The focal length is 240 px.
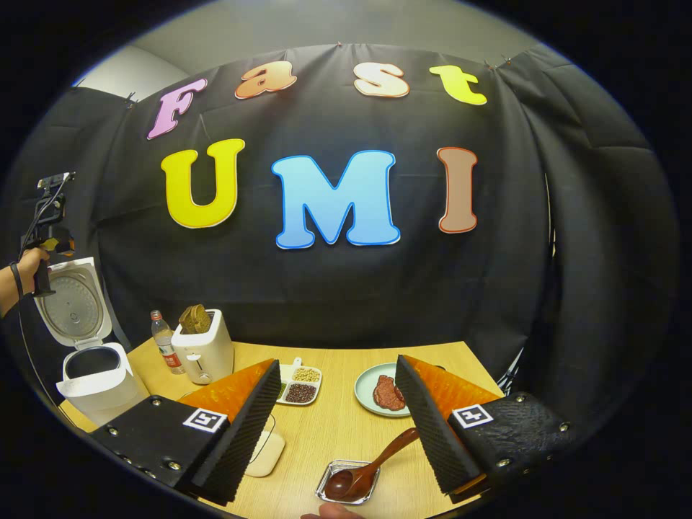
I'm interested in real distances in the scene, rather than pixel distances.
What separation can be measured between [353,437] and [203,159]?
0.961 metres

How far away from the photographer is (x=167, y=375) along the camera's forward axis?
0.450 meters

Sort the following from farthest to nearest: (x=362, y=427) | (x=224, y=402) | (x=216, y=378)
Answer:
1. (x=216, y=378)
2. (x=362, y=427)
3. (x=224, y=402)

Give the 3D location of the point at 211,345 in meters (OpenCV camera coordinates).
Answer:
(-0.322, 0.235, 0.452)

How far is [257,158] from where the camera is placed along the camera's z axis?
60.7cm

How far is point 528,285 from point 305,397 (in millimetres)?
831

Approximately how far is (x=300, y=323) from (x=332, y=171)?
535mm

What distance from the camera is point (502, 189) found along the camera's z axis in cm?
61.6

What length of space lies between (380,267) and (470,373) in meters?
0.437

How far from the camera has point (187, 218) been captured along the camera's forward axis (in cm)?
62.0

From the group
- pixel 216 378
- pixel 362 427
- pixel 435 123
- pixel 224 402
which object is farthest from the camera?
pixel 435 123

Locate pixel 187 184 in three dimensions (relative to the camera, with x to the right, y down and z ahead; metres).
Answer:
(-0.524, -0.288, 0.596)

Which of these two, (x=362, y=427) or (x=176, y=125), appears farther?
(x=176, y=125)

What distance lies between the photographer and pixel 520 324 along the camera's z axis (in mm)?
666

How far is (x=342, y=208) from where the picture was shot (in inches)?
24.91

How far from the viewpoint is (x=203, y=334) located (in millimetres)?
463

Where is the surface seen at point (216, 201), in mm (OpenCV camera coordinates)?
(-404, -211, 624)

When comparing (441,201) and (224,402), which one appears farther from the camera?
(441,201)

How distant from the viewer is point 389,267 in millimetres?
668

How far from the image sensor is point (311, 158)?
610mm

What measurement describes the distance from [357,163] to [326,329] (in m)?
0.581

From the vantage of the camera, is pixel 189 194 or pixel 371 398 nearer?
pixel 371 398

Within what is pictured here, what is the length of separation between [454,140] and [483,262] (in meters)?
0.464
